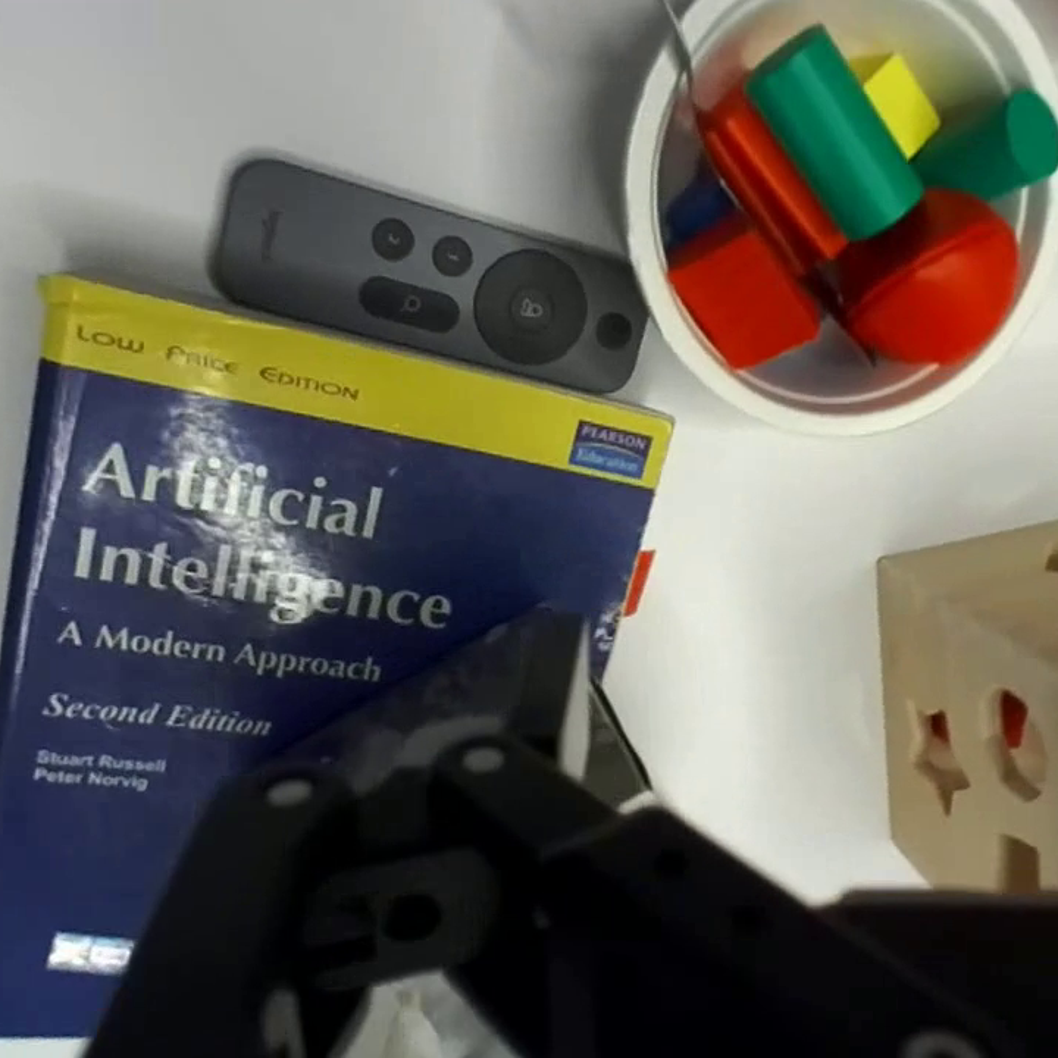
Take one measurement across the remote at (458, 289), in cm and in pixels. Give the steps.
Real size ~ 14.1 cm
Edges: (223, 221), (639, 342)
Size in the image = sqrt((639 - 223)**2 + (342 - 221)**2) = 433 px
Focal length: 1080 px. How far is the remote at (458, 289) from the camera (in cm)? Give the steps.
Distance from the camera = focal length * real size / size in the image = 1080 * 14.1 / 433 = 35.2 cm
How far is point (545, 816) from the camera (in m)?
0.105
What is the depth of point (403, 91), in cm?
34.6
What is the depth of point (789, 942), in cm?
8.1
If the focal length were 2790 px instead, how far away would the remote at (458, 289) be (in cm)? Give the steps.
Distance from the camera = focal length * real size / size in the image = 2790 * 14.1 / 433 = 90.9 cm
